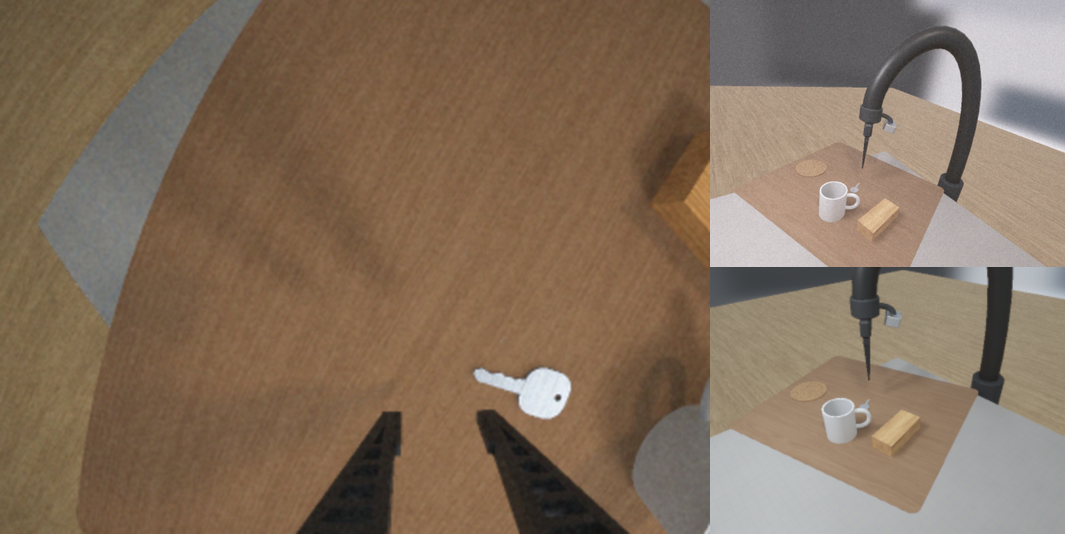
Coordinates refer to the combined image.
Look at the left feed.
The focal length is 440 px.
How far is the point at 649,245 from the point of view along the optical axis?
0.605 feet

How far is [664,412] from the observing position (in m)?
0.188

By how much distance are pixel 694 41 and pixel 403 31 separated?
16.2cm

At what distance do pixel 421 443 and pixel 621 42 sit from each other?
0.769ft

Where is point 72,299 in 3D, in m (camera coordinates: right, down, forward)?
(-0.819, 0.058, 1.087)

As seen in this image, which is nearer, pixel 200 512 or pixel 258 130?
pixel 258 130

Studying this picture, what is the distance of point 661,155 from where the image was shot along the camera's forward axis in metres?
0.180

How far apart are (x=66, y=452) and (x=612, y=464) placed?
5.043 feet

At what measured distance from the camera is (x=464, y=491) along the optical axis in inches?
8.09

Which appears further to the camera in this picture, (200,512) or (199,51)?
(200,512)

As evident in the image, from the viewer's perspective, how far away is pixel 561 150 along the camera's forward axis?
188 millimetres

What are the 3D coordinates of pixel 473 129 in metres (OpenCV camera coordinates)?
(0.053, -0.065, 0.193)

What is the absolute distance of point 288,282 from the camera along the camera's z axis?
20.9 cm

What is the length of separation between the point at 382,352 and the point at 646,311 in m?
0.137

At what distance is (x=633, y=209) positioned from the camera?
0.185 m

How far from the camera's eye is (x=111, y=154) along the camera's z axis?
0.717ft

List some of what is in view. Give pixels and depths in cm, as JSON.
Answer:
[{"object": "key", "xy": [533, 389], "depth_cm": 19.4}]
